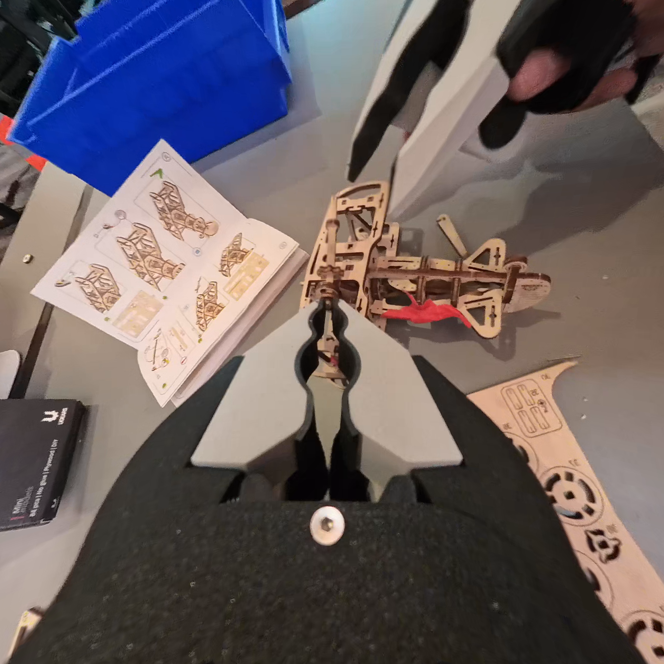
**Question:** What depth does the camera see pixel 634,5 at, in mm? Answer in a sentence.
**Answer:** I'd say 116 mm.

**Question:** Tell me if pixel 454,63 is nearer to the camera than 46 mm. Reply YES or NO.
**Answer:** NO

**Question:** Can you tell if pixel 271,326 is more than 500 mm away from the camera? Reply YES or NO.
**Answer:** NO

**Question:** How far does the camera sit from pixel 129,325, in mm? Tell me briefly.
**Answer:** About 259 mm from the camera.

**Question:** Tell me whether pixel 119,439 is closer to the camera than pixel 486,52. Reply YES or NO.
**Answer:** NO

